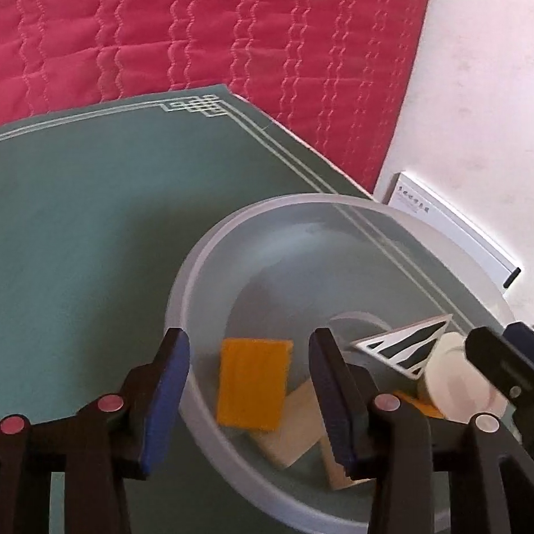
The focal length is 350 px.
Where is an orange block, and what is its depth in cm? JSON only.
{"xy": [254, 365], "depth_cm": 14.8}
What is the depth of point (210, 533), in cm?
11.5
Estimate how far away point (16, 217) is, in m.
0.23
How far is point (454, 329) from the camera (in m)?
0.22
